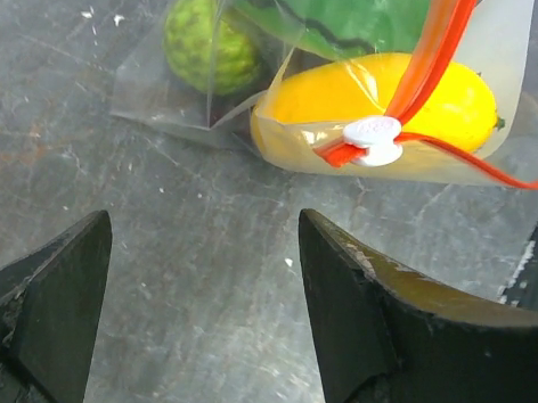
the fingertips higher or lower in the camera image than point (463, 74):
Lower.
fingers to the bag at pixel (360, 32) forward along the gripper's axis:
11 centimetres.
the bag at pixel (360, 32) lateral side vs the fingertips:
Right.
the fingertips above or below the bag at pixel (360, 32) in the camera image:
Below.
